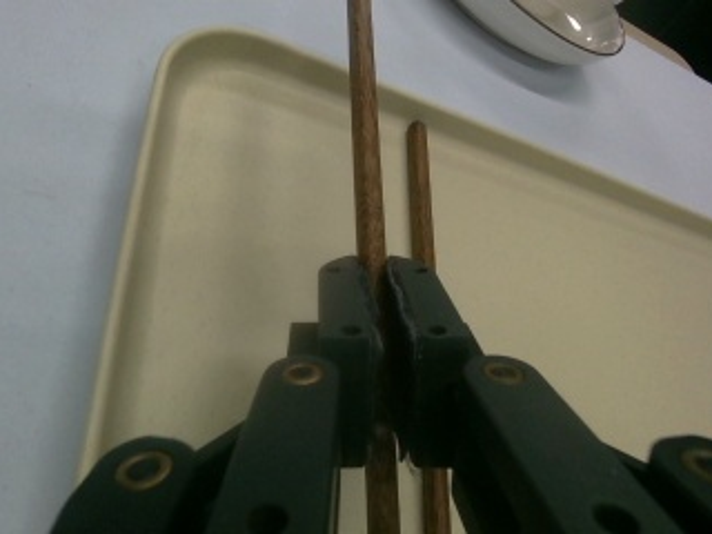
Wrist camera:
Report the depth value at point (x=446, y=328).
7.7 centimetres

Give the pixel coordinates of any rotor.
can't see any rotor

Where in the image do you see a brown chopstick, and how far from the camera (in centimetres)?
(x=366, y=134), 12.0 centimetres

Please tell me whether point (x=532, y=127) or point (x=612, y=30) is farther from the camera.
point (x=612, y=30)

